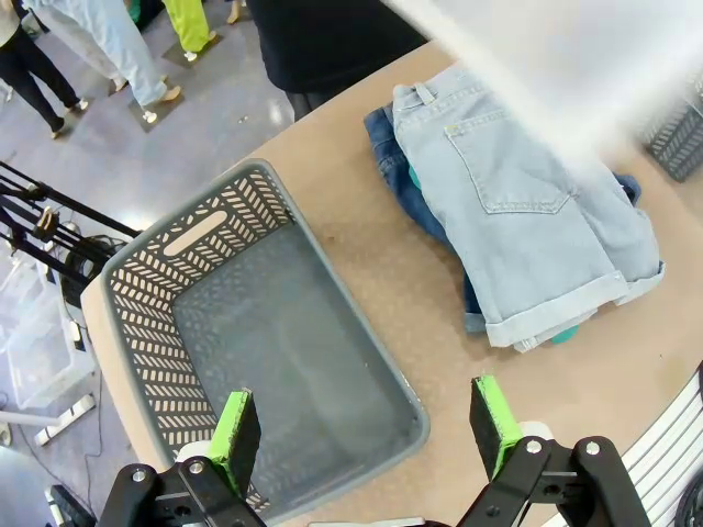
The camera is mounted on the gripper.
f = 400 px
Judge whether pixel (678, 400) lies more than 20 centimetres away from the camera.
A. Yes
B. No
A
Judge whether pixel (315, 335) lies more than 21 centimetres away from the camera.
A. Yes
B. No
A
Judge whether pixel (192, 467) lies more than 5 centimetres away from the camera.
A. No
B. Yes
B
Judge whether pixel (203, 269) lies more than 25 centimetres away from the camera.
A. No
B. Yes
B
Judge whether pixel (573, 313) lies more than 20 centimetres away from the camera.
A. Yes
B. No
A
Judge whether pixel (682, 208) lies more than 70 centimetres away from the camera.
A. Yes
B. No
B
